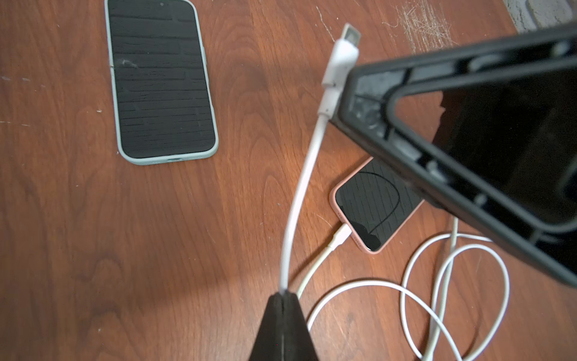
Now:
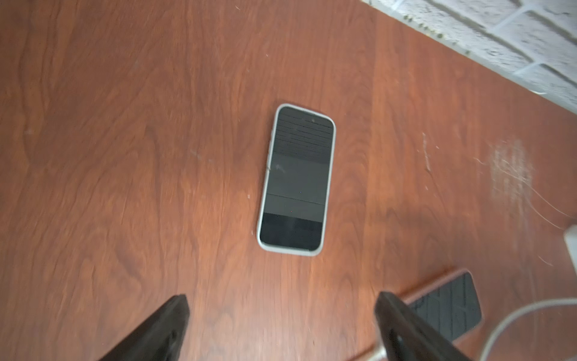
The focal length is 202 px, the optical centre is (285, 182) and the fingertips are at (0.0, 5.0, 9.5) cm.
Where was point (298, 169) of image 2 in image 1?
[156, 60]
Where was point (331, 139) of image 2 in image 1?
[195, 22]
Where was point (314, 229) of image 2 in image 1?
[202, 125]
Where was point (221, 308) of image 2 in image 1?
[96, 255]
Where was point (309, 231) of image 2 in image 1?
[195, 128]
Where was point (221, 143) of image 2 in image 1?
[37, 55]
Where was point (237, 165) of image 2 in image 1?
[72, 78]
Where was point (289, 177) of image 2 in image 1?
[147, 72]
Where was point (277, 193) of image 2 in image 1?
[137, 98]
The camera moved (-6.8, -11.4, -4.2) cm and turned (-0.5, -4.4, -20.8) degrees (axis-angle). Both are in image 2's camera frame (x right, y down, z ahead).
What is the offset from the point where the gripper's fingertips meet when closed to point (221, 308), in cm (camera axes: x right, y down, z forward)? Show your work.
Match in image 1: (96, 255)
Lens distortion: small
Corrected for the turn = (96, 255) rotated by (0.5, 4.4, 20.8) degrees = (111, 184)
Shift in y = 184 - 308 = -124 px
Pixels from centre = 184 - 182 = 2 px
Depth = (focal length * move down - pixels from centre * move ahead) / shift = (202 * (-11.4) - 2 * (-4.2)) / (-124) = (-2302.8 - (-8.4)) / (-124) = -2294.4 / (-124) = 18.5 cm
Right of the camera: about -5.9 cm
Down from the camera: about 10.8 cm
Offset = (right, down, depth) - fingertips = (-5.9, 10.8, 18.5) - (0.0, 5.0, 9.5) = (-5.9, 5.8, 9.0) cm
Is that point where the fingertips would close? no
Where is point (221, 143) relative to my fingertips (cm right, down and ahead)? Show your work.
Match in image 1: (37, 55)
Lens distortion: small
Corrected for the turn = (37, 55) rotated by (0.5, 4.4, 20.8) degrees = (126, -10)
Shift in y = -10 - 143 = -153 px
Pixels from centre = -10 - 182 = -192 px
Depth = (focal length * move down - pixels from centre * move ahead) / shift = (202 * (-11.4) - (-192) * (-4.2)) / (-153) = (-2302.8 - 806.4) / (-153) = -3109.2 / (-153) = 20.3 cm
Right of the camera: about -6.4 cm
Down from the camera: about -3.7 cm
Offset = (right, down, depth) - fingertips = (-6.4, -3.7, 20.3) - (0.0, 5.0, 9.5) = (-6.4, -8.7, 10.8) cm
Is that point where the fingertips would close? no
